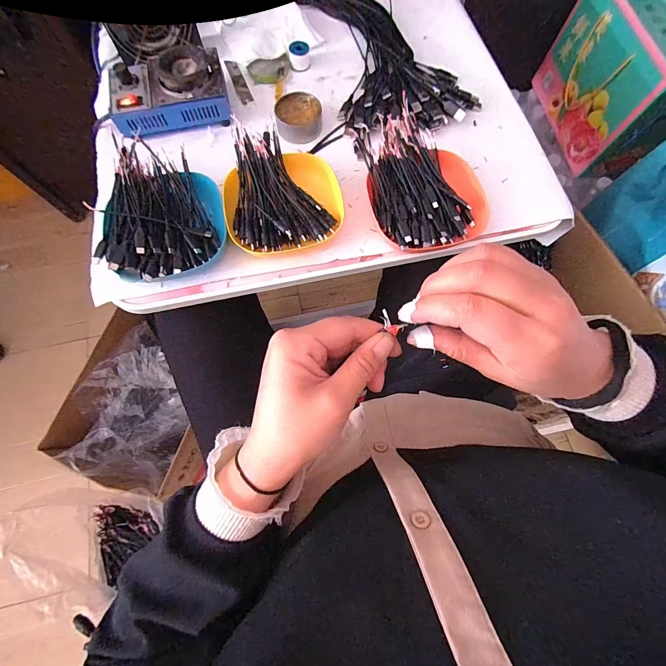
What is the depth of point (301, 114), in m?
0.443
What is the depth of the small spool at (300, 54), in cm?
49.6
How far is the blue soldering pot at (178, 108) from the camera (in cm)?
43.8
